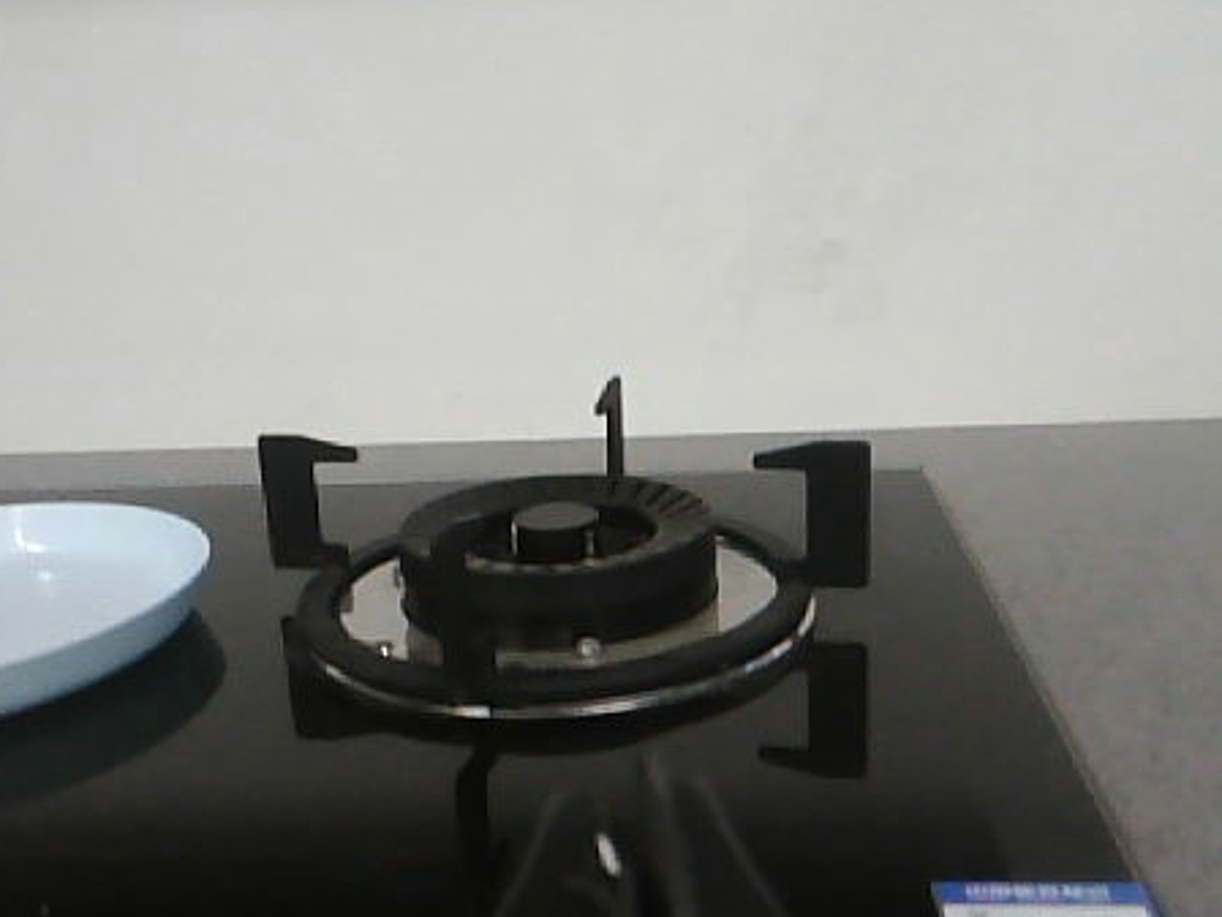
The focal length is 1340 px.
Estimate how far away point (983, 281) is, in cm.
69.9
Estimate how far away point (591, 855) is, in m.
0.099
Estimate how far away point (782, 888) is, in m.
0.299
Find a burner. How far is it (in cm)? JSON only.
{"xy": [575, 594], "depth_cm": 41.5}
